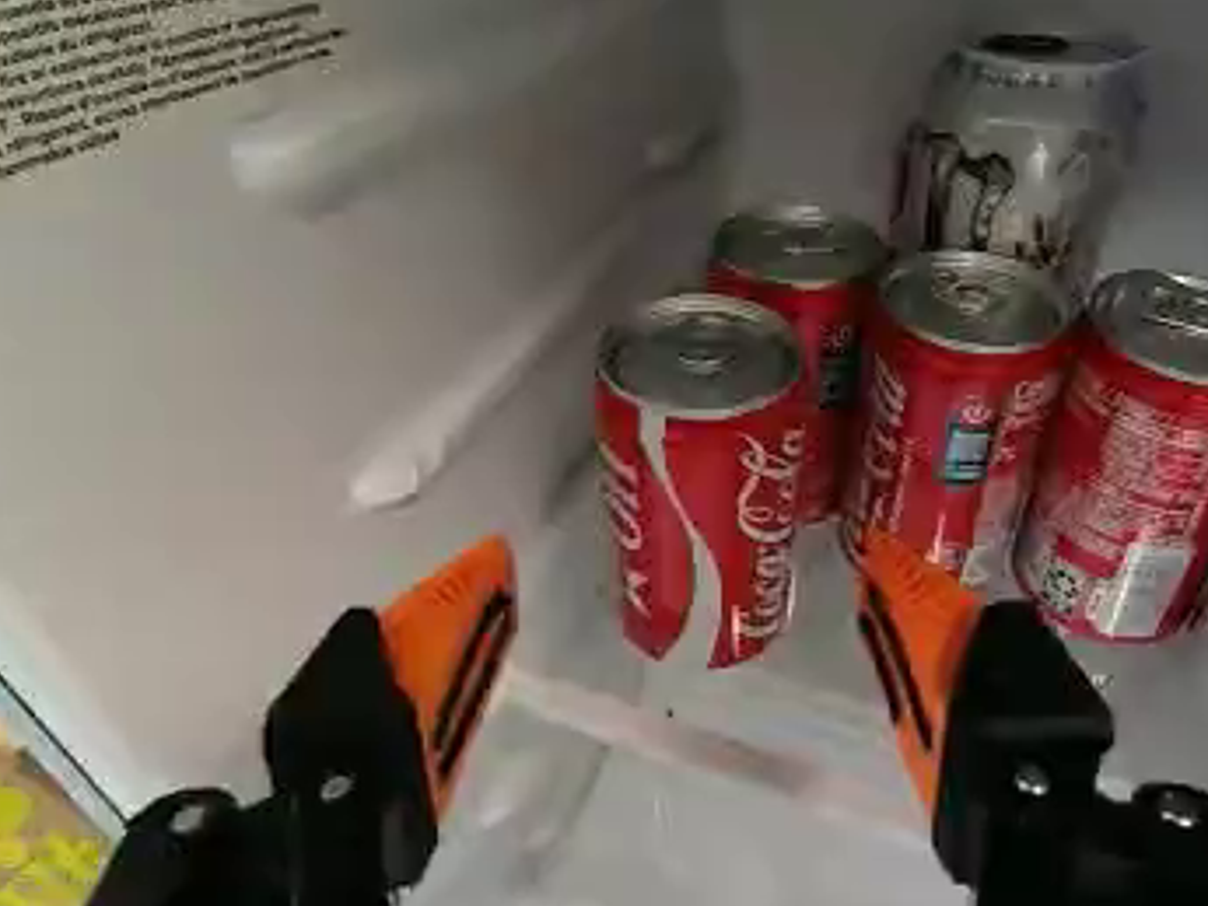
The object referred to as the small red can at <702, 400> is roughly 4.2 inches long.
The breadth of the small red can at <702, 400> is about 2.0 inches.
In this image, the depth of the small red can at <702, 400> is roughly 7.9 inches.
